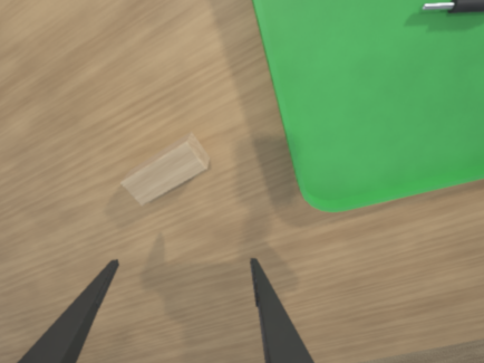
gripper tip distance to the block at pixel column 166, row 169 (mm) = 79
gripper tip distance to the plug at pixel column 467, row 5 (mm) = 232
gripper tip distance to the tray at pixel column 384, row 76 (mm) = 188
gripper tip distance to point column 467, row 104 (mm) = 232
